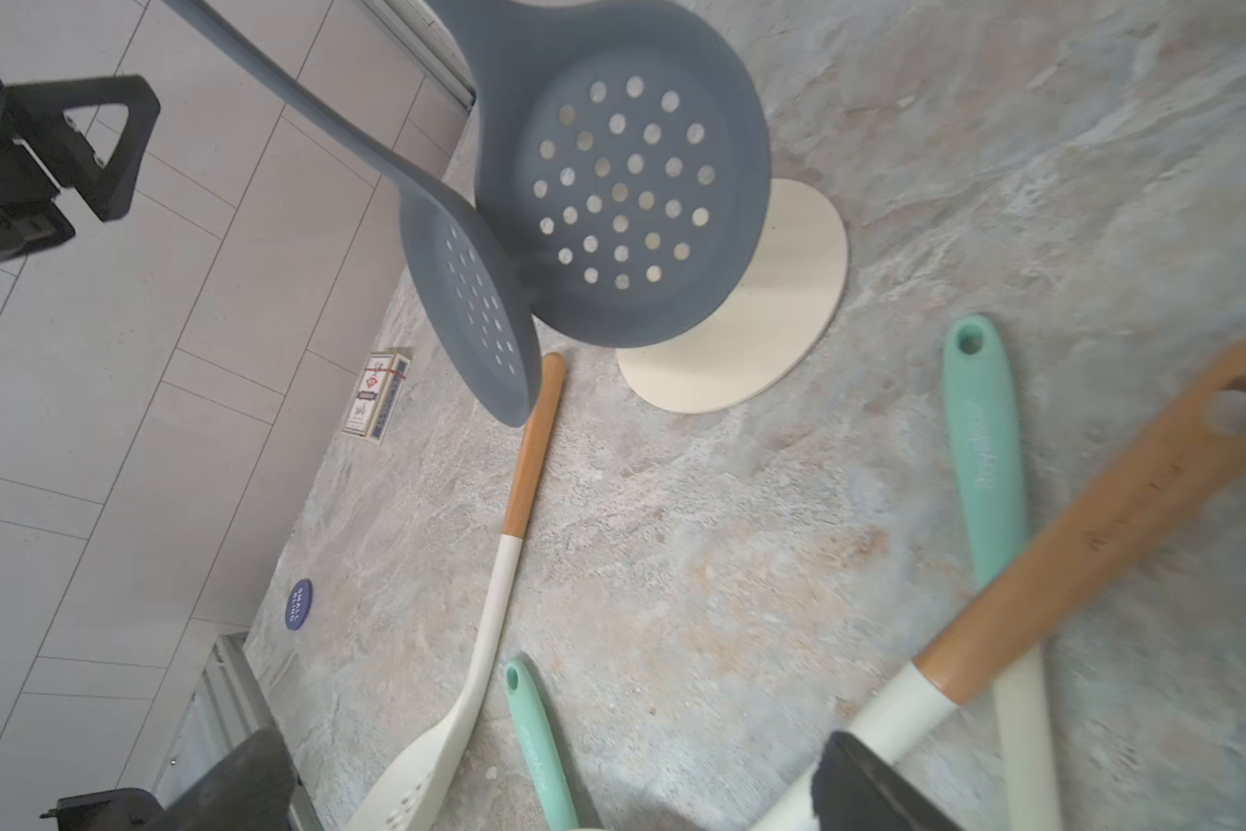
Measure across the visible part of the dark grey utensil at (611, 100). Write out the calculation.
Real span ≈ 9.1 cm
Edge pixels: (480, 154), (732, 51)
Span in pixels = √((732 - 480)² + (154 - 51)²) = 272 px
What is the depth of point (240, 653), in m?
0.656
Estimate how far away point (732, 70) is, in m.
0.179
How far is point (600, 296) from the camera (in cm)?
22.7
